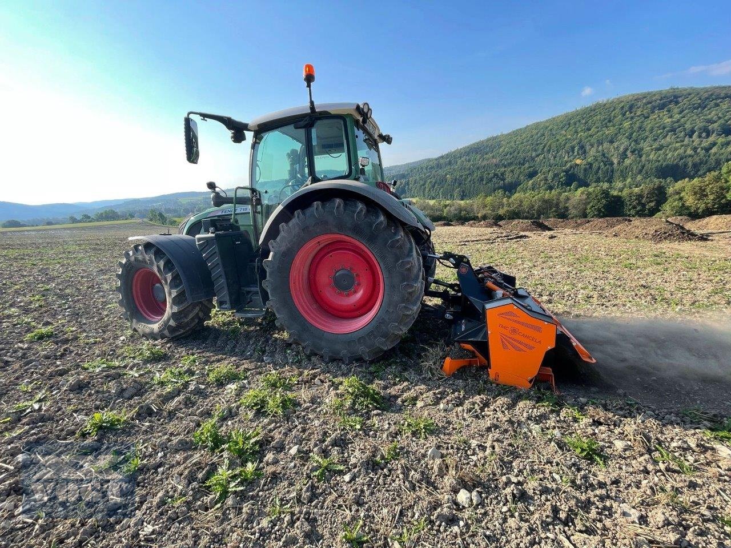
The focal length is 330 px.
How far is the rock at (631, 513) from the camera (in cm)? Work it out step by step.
Endpoints: (618, 507), (640, 520)
True size ≈ 12.4 cm
Size in the image = √((640 − 618)² + (520 − 507)²) = 26 px
Distance from the camera = focal length × true size ÷ size in the image = 330 × 12.4 ÷ 26 = 157.4 cm
